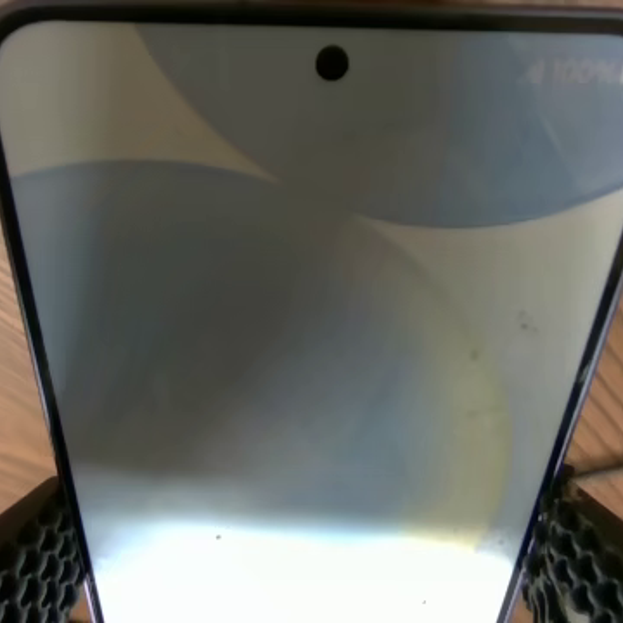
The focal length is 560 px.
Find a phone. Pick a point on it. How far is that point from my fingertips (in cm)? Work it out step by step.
Where the fingertips would meet: at (283, 511), depth ≈ 9.5 cm
Phone: at (324, 192), depth ≈ 6.5 cm
Ahead = object depth - fingertip depth = 6.5 - 9.5 = -3.0 cm
Right of the fingertips ≈ 0.5 cm
Down from the fingertips ≈ -4.8 cm
Distance = √(ahead² + right² + down²) = √((-3.0)² + 0.5² + (-4.8)²) = 5.7 cm
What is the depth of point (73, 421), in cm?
8.0
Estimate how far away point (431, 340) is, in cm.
7.4
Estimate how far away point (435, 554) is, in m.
0.092
